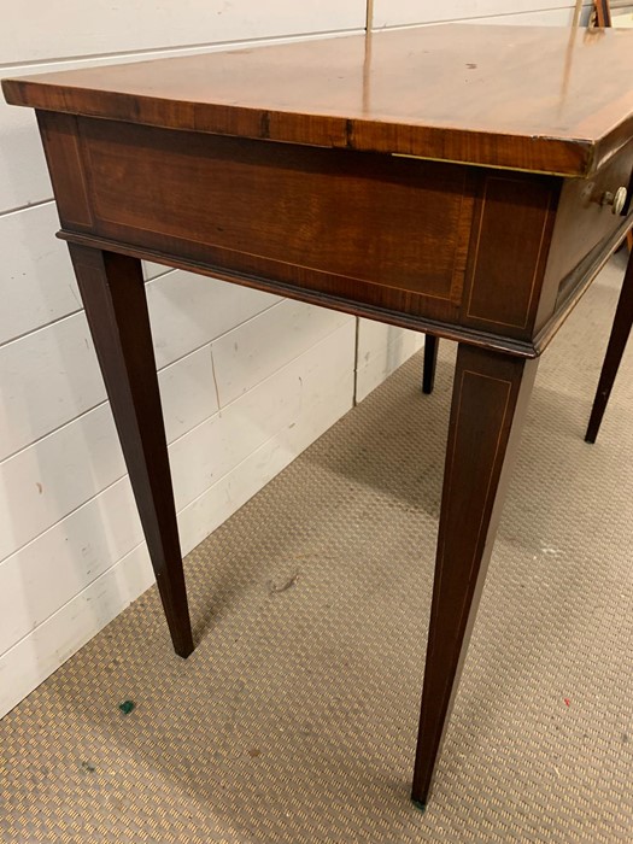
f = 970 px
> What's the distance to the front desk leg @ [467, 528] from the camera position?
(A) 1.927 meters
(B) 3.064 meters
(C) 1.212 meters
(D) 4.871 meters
C
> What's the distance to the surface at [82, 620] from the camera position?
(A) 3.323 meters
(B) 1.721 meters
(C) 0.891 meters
B
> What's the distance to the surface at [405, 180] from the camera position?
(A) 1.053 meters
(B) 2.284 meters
A
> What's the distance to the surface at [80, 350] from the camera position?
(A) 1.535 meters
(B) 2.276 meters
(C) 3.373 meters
A
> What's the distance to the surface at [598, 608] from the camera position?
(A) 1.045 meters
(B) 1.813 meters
B
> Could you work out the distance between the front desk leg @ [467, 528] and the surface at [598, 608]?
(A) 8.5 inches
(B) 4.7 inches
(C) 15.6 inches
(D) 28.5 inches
D
